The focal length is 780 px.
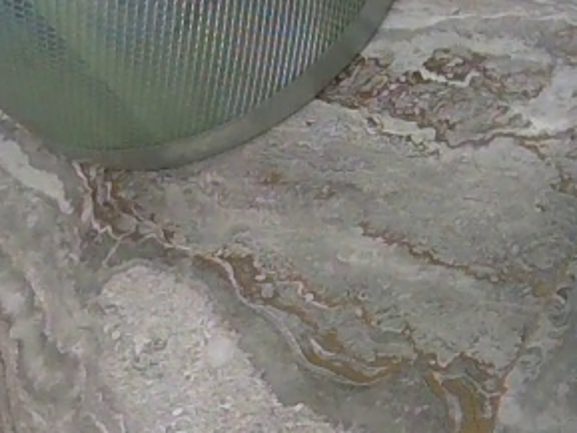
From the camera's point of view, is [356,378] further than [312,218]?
No

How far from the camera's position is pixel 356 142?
312 mm

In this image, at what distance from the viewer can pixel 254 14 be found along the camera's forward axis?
288 mm

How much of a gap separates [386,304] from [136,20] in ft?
0.421

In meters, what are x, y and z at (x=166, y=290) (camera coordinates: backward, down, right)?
(-0.308, 0.030, -0.048)

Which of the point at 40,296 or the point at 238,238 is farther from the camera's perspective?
the point at 40,296

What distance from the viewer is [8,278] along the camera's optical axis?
1.120ft

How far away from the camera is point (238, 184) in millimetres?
322

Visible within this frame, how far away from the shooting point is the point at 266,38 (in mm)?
298

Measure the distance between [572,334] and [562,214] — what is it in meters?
0.044

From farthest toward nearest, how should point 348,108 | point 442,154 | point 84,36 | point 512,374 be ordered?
point 348,108 → point 442,154 → point 84,36 → point 512,374

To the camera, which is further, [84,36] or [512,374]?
[84,36]

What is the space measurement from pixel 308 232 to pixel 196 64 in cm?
7.4

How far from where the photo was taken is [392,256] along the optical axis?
28.0 centimetres

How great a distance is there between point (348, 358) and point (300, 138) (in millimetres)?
99

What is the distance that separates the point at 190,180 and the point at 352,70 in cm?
8.1

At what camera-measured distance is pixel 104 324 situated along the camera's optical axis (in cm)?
31.0

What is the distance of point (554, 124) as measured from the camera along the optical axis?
28.5 cm

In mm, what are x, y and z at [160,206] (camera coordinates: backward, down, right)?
(-331, -4, -54)

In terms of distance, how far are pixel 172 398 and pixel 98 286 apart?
65mm

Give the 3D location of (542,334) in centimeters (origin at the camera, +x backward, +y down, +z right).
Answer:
(-24.7, 3.8, 8.1)

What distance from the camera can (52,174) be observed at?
364 millimetres

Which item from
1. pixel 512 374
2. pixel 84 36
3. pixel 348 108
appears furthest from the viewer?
pixel 348 108
